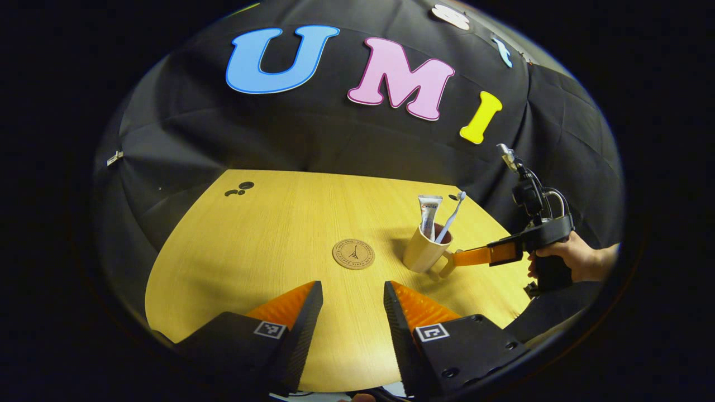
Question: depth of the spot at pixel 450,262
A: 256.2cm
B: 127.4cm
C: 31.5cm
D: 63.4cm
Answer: C

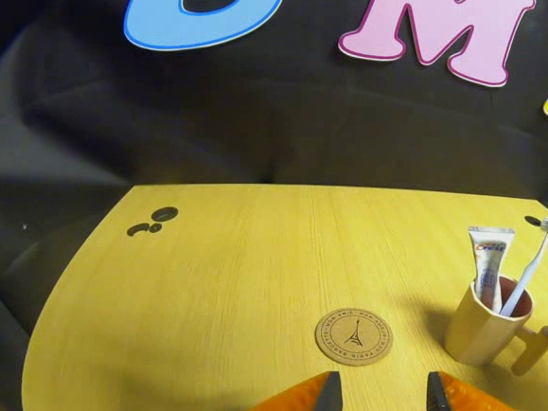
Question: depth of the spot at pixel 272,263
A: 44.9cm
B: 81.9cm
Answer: A

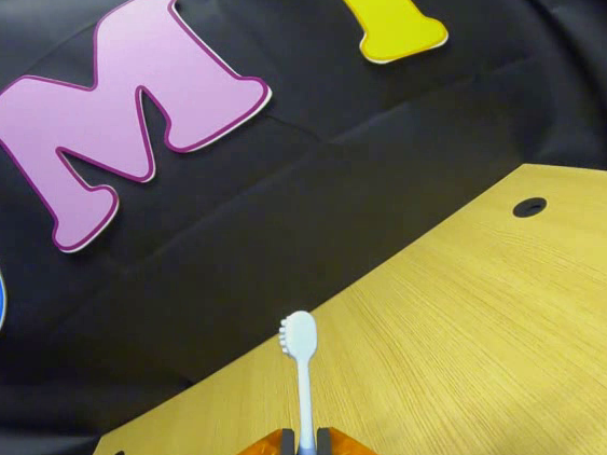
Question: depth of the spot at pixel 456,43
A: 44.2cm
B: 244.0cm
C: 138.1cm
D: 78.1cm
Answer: A

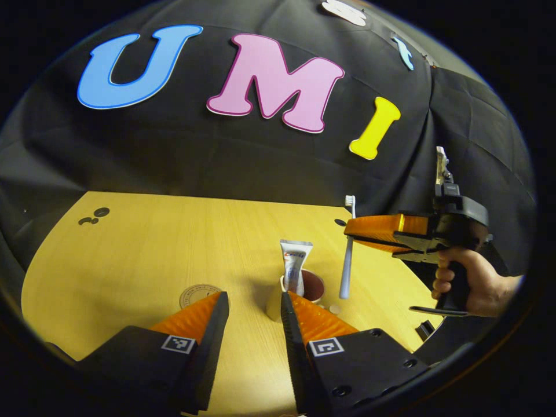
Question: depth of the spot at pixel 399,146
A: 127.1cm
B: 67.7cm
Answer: B

